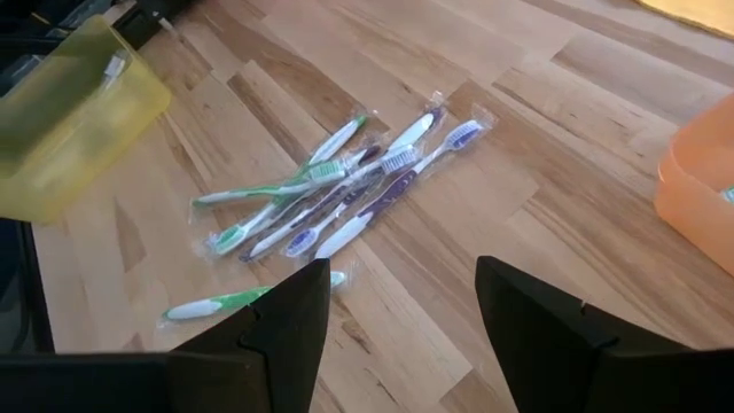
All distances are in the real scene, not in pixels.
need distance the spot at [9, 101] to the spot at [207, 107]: It comes to 12.3 in.
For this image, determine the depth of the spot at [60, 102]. It's roughly 21.3 in from the lens.
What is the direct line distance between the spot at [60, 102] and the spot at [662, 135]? Estimated: 28.8 in.
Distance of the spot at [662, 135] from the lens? Its depth is about 10.3 in.
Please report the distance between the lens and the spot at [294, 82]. About 16.4 in.
